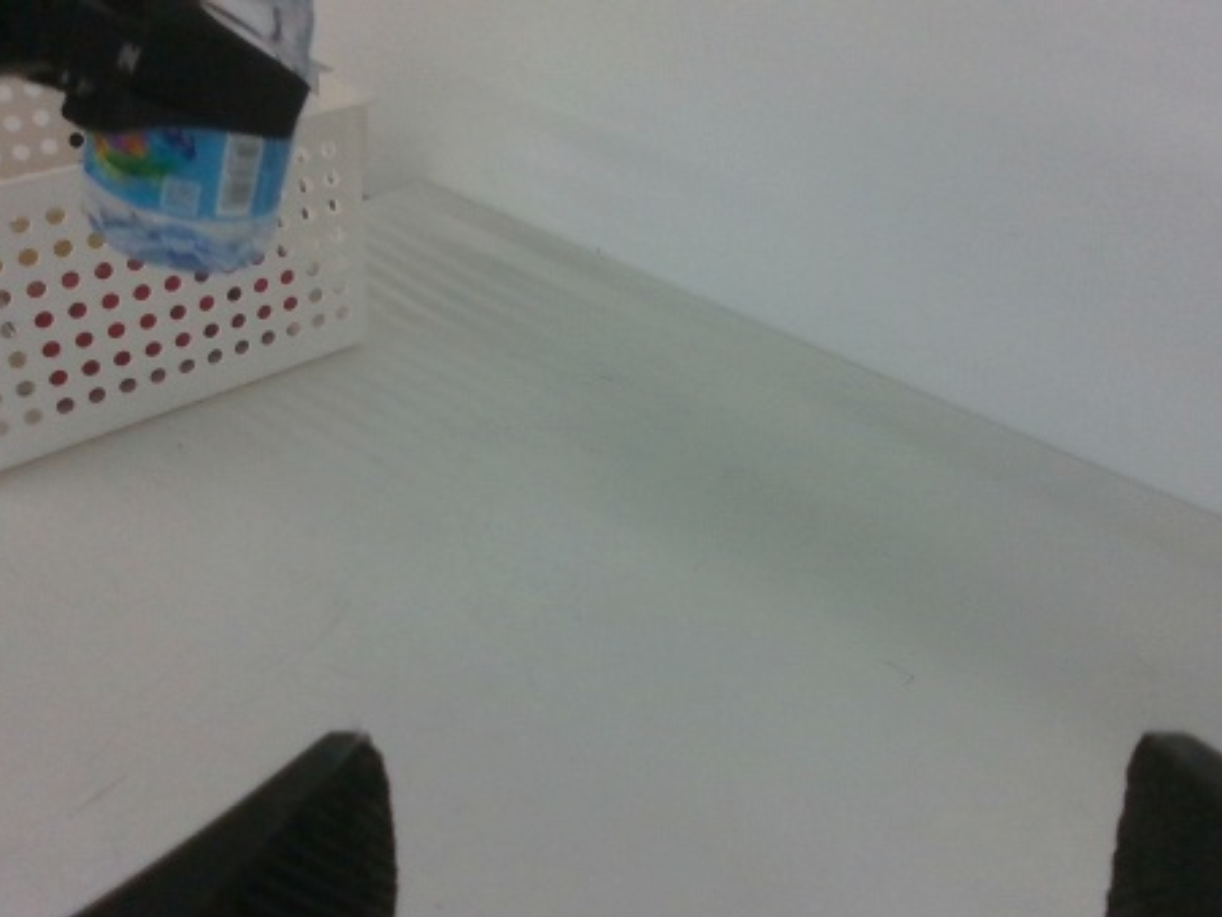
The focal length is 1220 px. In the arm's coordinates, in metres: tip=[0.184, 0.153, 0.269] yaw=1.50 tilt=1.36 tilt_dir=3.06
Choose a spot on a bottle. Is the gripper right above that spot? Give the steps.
Bottle: at (185, 185)
Spot straight below the gripper: below the image
Error right in the image ≈ -0.171 m
Error up in the image ≈ 0.307 m
Image right, in the arm's axes = (cos(yaw), sin(yaw)) = (cos(1.50), sin(1.50)) = (0.071, 0.997)
Image up, in the arm's axes = (-sin(yaw), cos(yaw)) = (-0.997, 0.071)
Move = error right * image right + error up * image up = -0.171 * (0.071, 0.997) + 0.307 * (-0.997, 0.071) = (-0.318, -0.149) m
Target = tip + move = (0.184, 0.153) + (-0.318, -0.149) = (-0.134, 0.004) m
Length of the move = sqrt((-0.318)^2 + (-0.149)^2) = 0.351 m
Lined up (within 0.02 m)? 0.351 >= 0.02, so no
